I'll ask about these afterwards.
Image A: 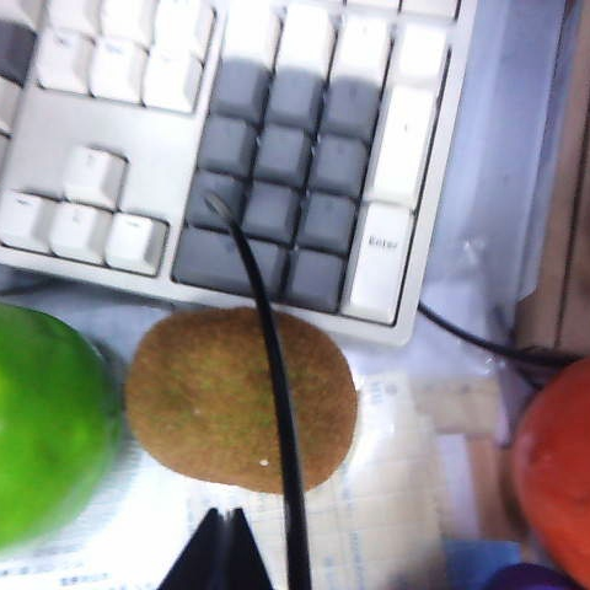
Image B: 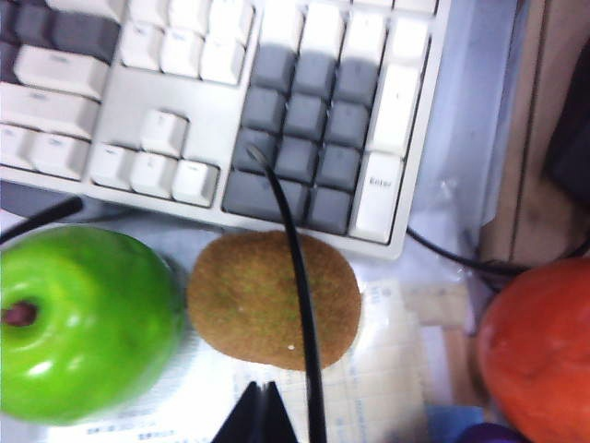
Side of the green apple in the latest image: left.
